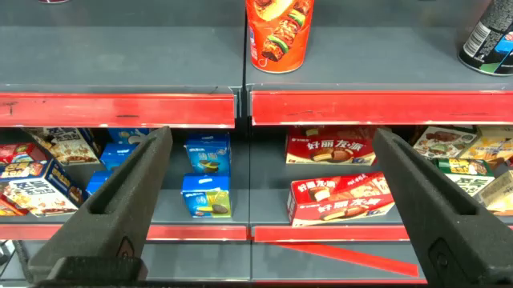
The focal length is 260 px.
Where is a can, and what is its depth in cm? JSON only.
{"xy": [278, 17], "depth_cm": 26.4}
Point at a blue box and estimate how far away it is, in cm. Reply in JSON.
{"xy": [205, 187], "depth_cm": 51.8}
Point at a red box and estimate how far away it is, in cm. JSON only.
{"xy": [332, 199], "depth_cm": 52.3}
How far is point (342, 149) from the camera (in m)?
0.65
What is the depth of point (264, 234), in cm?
60.7
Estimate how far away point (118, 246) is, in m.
0.07
